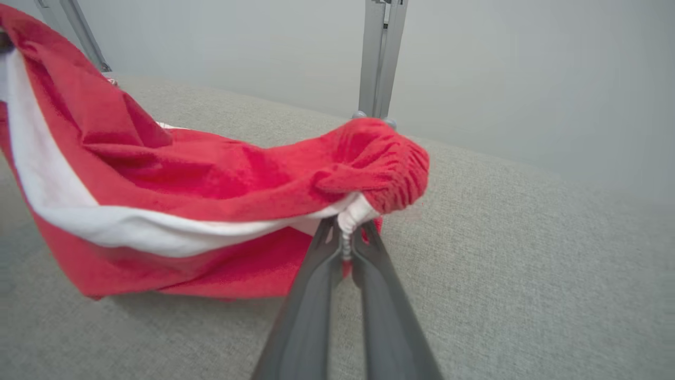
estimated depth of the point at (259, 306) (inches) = 6.1
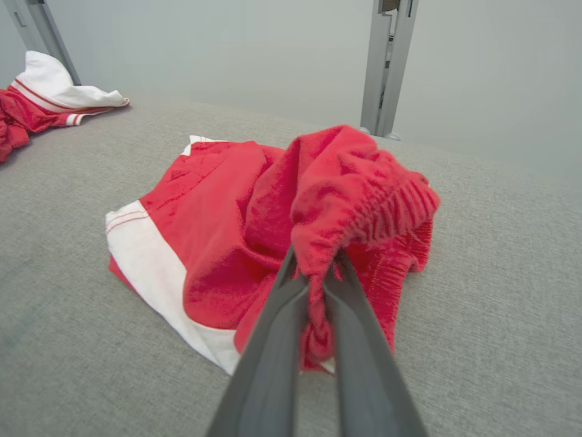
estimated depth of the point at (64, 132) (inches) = 16.3
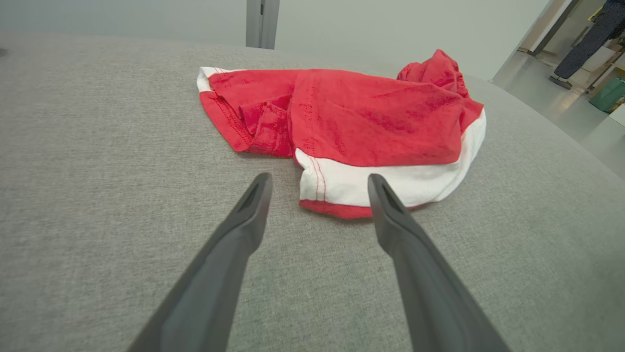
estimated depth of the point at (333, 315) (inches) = 5.1
